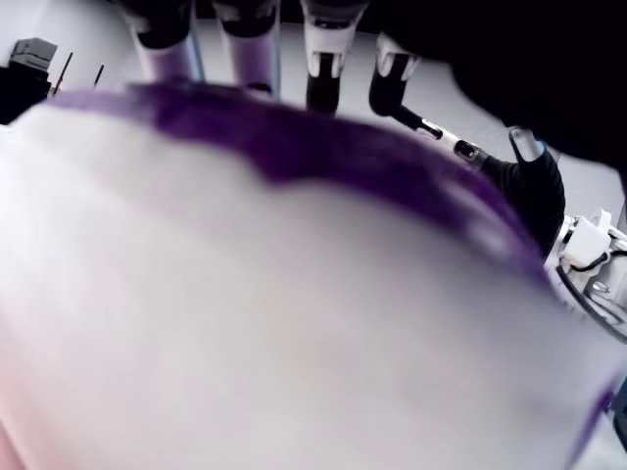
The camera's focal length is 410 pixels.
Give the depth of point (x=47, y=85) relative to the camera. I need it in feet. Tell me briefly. Maybe 11.9 feet.
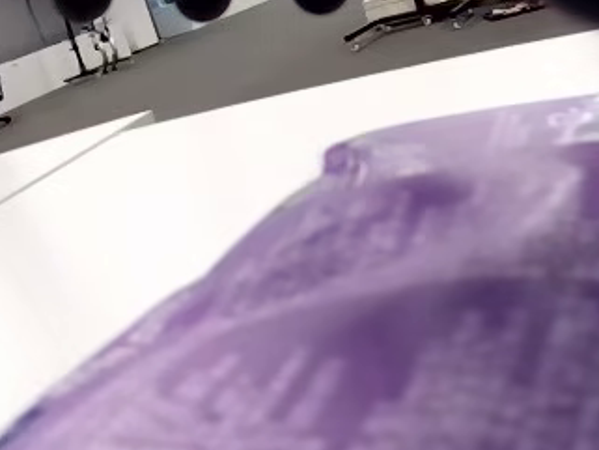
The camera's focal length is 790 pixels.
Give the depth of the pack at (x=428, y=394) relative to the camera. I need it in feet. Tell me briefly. Maybe 0.2 feet.
